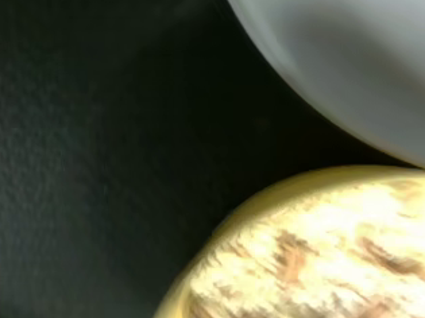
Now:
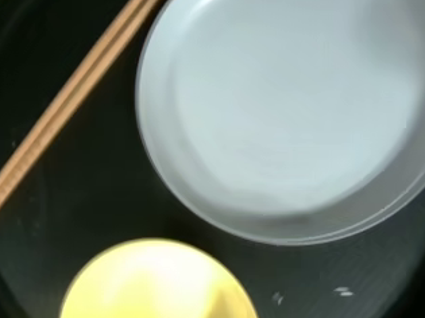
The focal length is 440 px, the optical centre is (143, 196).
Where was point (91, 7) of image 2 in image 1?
out of view
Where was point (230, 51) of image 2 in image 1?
out of view
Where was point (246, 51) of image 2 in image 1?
out of view
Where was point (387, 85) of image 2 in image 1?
out of view
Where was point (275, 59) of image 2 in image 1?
out of view
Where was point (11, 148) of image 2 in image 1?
out of view
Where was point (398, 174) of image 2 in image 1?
out of view
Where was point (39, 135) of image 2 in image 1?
out of view
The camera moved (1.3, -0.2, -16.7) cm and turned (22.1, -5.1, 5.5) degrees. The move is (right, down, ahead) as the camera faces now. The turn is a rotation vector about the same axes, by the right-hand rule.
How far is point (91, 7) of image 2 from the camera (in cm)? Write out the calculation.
In image 1: out of view, so can't triangulate
Depth ≈ 31.3 cm
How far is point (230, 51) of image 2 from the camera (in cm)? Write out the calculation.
In image 1: out of view, so can't triangulate
Depth ≈ 28.8 cm
